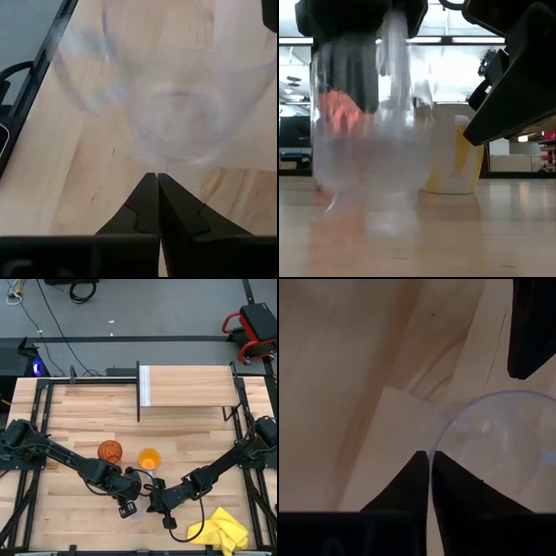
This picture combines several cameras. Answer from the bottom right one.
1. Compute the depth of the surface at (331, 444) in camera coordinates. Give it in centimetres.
Approximately 16.4 centimetres.
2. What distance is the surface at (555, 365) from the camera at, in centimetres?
22.2 centimetres from the camera.
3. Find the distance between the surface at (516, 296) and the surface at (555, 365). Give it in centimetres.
Estimated: 11.6 centimetres.
